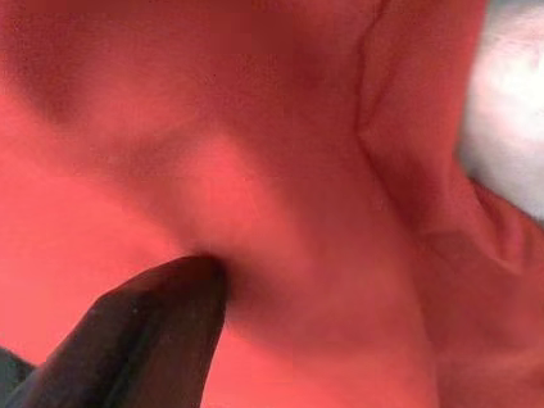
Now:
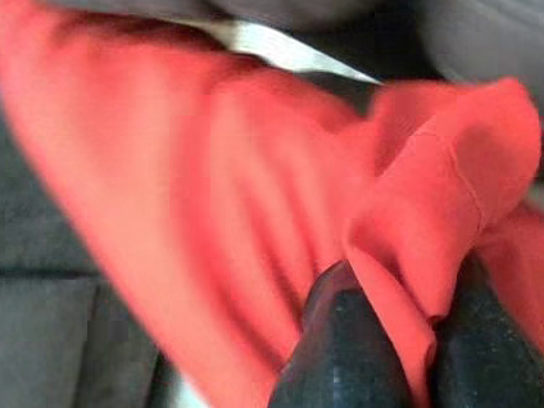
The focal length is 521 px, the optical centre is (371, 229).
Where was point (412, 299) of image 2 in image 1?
moved
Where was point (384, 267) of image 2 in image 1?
moved
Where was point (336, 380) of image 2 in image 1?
moved
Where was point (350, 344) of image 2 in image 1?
moved
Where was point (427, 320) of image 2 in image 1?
moved
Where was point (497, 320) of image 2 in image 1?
on the gripper
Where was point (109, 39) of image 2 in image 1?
out of view
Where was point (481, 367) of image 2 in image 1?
on the gripper
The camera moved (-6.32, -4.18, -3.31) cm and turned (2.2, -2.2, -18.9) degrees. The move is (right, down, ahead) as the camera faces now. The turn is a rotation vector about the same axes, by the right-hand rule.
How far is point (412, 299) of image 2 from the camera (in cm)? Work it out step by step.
Match in image 1: it moved, so can't triangulate
Depth by eye ~ 6.5 cm
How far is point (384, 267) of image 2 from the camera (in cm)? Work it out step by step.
Match in image 1: it moved, so can't triangulate
Depth by eye ~ 6.7 cm
